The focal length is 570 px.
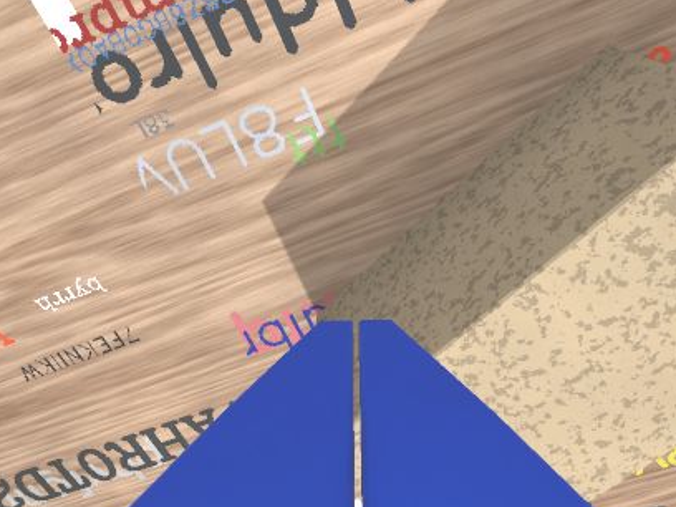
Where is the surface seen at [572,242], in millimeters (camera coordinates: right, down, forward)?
(65, -3, 158)

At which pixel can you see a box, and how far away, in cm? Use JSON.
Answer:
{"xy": [623, 270], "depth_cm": 16.2}

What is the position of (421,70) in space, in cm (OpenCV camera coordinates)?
(3.3, -7.1, 21.8)

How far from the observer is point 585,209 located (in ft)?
0.533

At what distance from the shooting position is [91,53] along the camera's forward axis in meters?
0.215

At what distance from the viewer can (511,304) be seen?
16.7cm

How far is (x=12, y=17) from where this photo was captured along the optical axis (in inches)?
8.21

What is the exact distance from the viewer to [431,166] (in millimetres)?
237

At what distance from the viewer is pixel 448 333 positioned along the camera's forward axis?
178 millimetres

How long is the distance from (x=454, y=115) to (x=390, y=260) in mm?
66

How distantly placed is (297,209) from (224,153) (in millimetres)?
39

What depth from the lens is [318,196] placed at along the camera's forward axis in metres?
0.243

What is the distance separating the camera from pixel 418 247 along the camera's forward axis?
23.2cm
